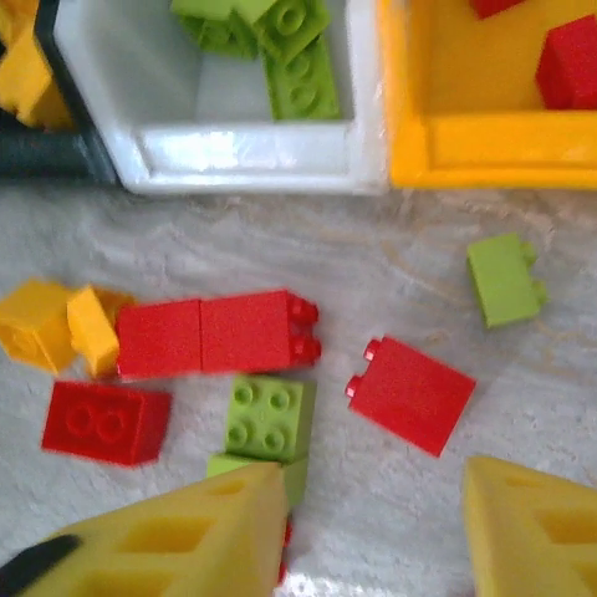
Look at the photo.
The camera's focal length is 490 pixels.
To aim directly at the red brick at [581, 62], the end effector must shift, in its own camera frame, up.
In the left-right direction, the green brick at [269, 417] is displaced from the claw by 4.2 cm left.
To reach the red brick at [581, 62], the hand has to go right.
